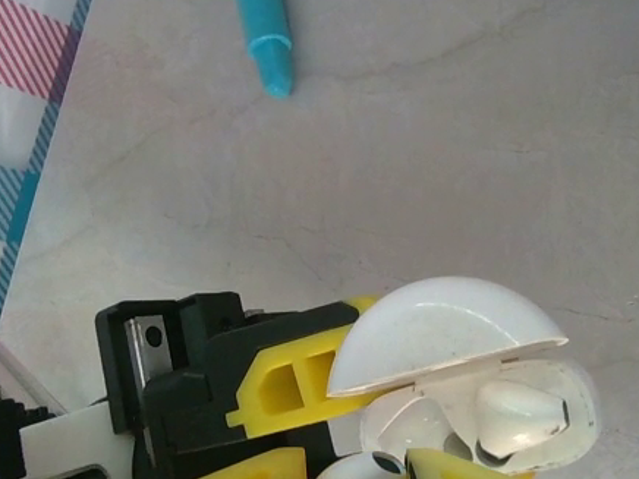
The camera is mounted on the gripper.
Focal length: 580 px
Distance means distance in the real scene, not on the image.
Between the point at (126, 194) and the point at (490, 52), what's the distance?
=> About 34.7 cm.
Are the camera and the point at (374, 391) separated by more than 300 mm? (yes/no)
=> No
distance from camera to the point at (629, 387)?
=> Roughly 25.8 cm.
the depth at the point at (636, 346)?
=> Close to 25.9 cm.
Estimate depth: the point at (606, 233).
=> Estimated at 27.5 cm.
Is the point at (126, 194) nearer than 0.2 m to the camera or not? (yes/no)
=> No
